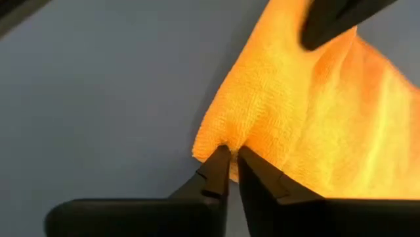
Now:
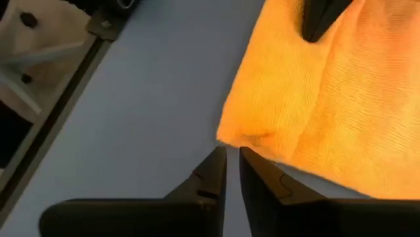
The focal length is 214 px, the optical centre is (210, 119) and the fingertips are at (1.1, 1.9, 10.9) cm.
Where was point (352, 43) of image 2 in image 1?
[339, 80]
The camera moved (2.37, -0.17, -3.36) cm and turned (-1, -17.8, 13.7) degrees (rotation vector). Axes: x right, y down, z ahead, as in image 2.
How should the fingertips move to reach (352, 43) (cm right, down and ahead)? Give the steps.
Same point in image 1: (339, 80)
Lens distortion: small
With the camera's turn undone = (339, 80) rotated by (1, 17.8, -13.7) degrees = (436, 17)
Shift in x = 436 - 352 = 84 px
Pixels from centre = 436 - 210 = 226 px
Depth = (focal length · move right - pixels from centre · move ahead) / shift = (214 · 2.37 - 226 · (-3.36)) / 84 = (507.18 - (-759.36)) / 84 = 1266.54 / 84 = 15.1 cm
Right of the camera ≈ 10.2 cm
Down from the camera ≈ -5.4 cm
From the fingertips = (right, down, depth) - fingertips = (10.2, -5.4, 15.1) - (1.1, 1.9, 10.9) = (9.1, -7.3, 4.2) cm
Between the fingers? no
